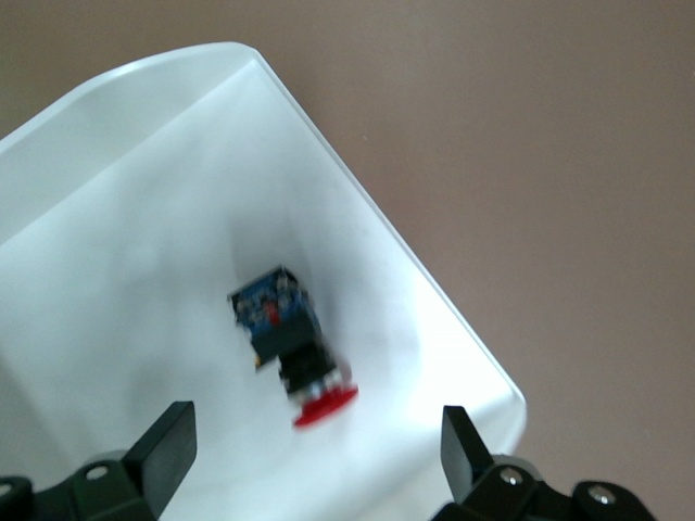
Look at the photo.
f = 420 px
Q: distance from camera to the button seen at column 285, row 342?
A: 215 mm
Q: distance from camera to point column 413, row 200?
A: 380 mm
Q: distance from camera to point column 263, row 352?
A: 214 mm
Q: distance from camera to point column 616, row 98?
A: 375 mm
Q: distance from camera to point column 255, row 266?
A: 247 mm
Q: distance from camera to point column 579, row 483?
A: 101 mm
